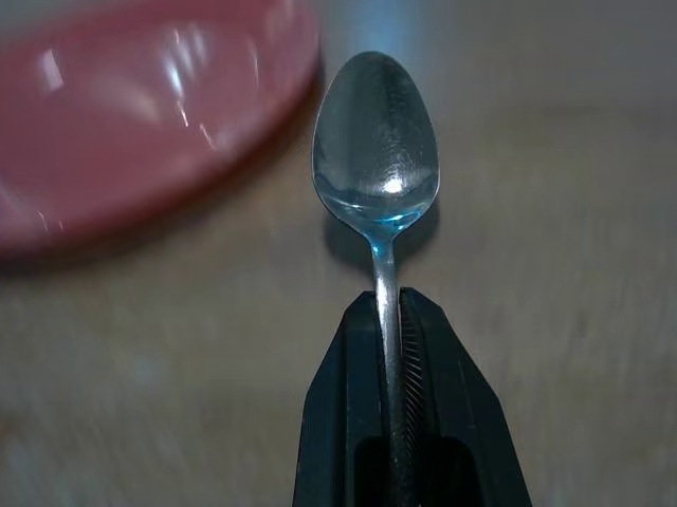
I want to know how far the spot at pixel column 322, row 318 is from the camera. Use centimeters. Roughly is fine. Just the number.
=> 11
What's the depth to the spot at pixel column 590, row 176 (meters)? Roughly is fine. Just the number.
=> 0.13
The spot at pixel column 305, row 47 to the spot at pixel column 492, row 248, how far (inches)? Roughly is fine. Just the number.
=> 4
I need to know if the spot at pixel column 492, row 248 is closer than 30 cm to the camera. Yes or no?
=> Yes.
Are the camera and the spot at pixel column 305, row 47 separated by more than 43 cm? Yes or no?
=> No.
